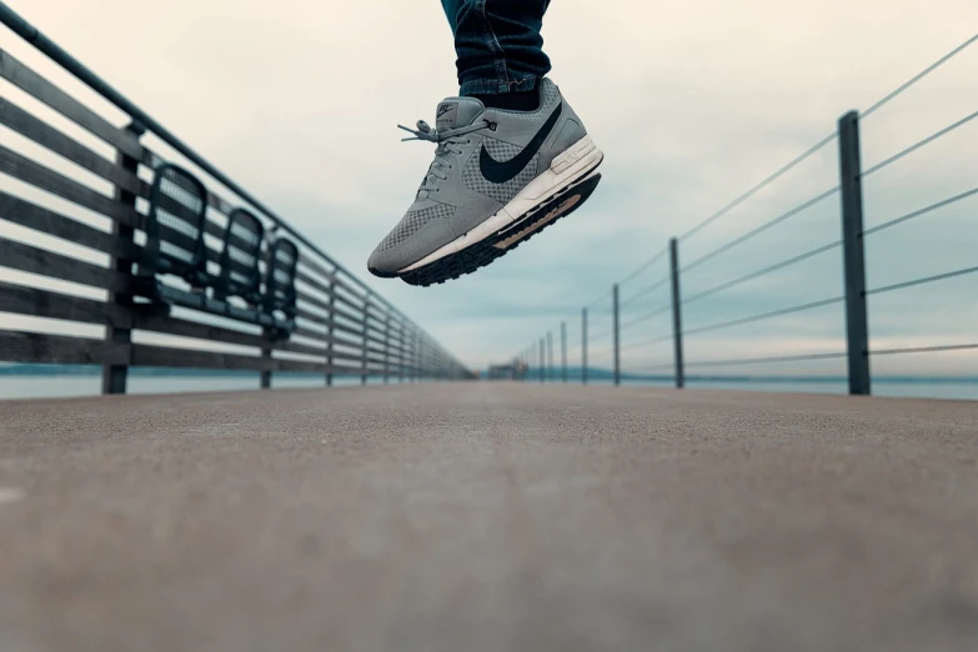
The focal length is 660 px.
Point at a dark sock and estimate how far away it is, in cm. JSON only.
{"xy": [512, 100], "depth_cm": 75.2}
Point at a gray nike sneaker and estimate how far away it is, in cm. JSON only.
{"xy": [490, 186], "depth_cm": 73.3}
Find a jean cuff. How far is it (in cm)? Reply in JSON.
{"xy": [497, 86], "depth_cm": 74.3}
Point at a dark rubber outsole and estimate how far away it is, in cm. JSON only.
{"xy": [505, 234], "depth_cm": 74.2}
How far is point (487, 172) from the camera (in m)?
0.734
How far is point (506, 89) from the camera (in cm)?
74.5
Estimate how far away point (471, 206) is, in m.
0.725
